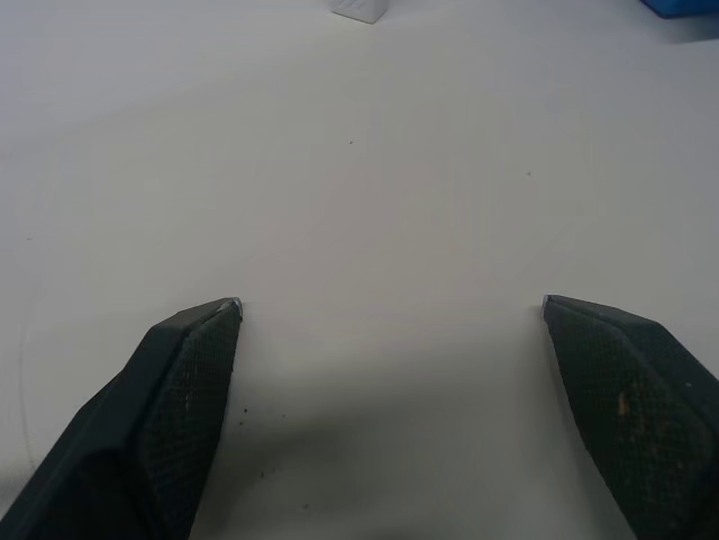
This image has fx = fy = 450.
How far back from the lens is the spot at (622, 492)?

0.071 m.

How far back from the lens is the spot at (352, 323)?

0.103 m.

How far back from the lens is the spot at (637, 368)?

0.067 m.

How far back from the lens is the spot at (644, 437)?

0.066 m.

